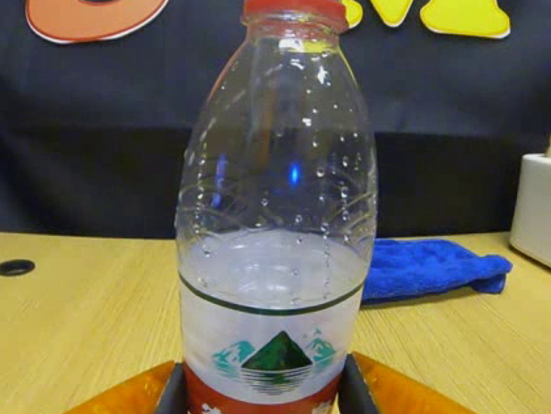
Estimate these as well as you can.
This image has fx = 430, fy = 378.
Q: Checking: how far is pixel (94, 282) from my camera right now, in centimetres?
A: 40.3
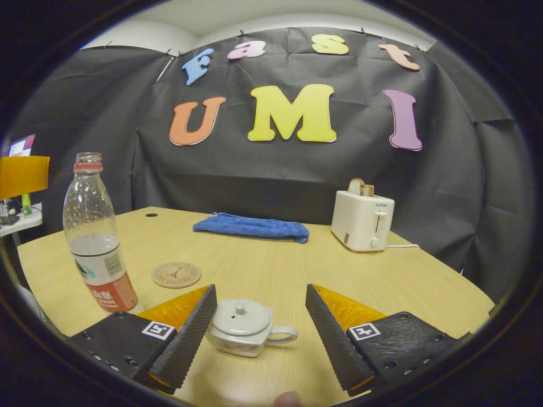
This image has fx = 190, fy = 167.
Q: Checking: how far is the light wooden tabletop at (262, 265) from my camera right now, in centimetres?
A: 35.4
